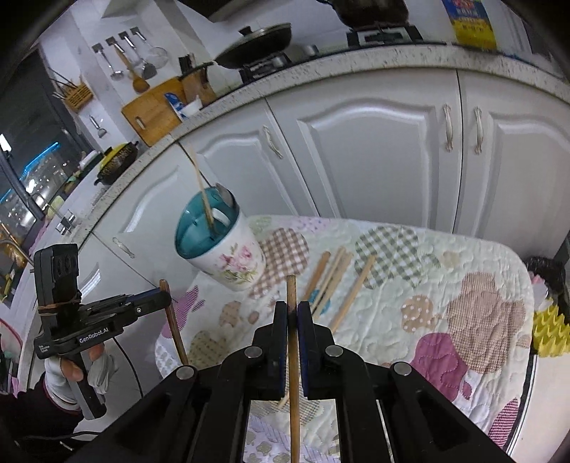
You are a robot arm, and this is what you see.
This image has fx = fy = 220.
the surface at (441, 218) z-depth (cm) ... 49.4
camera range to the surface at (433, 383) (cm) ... 16.4
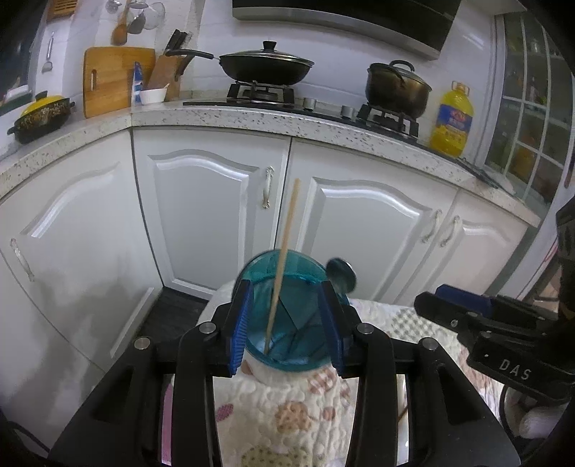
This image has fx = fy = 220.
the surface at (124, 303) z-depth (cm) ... 57.8
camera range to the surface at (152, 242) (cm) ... 69.4
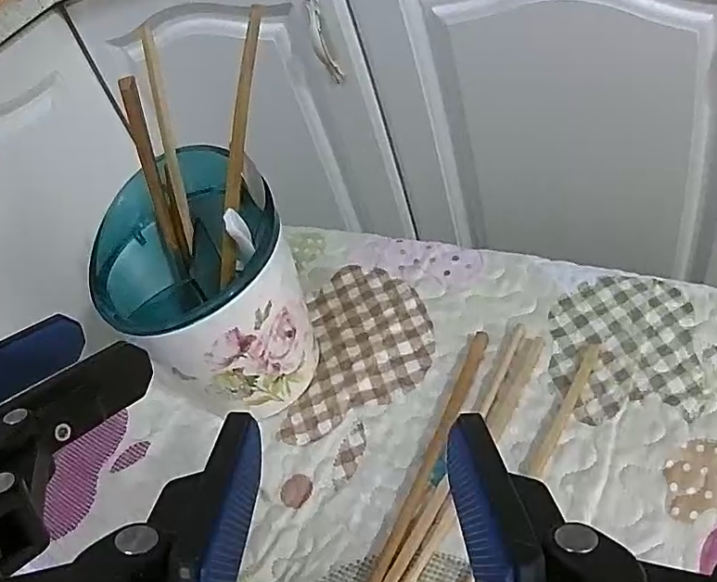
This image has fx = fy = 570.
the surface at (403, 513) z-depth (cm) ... 28.6
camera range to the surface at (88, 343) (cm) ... 84.3
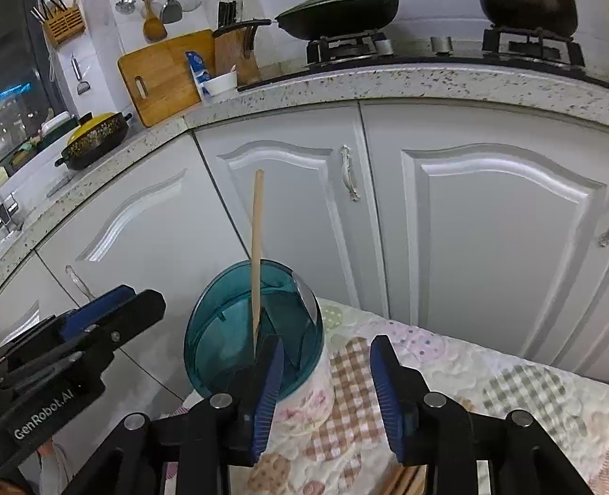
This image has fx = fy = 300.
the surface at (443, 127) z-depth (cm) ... 35.4
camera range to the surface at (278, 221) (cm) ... 71.4
